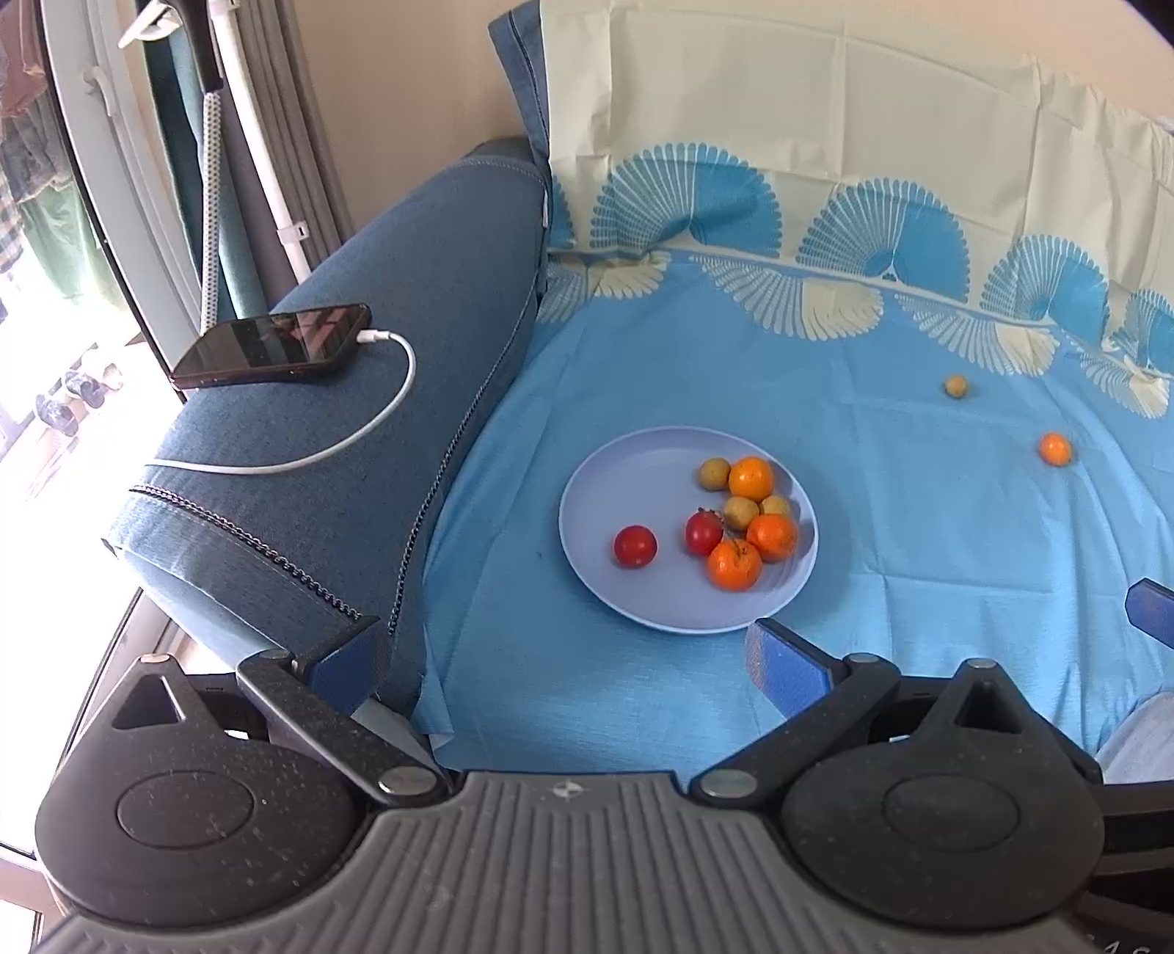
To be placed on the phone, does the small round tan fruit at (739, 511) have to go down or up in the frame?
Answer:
Up
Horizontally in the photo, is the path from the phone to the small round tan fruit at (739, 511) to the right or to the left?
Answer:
Right
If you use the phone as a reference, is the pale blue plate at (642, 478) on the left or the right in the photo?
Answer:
Right
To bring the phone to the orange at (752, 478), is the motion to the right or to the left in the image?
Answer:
Right
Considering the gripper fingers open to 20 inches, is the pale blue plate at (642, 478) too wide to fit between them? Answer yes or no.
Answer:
No
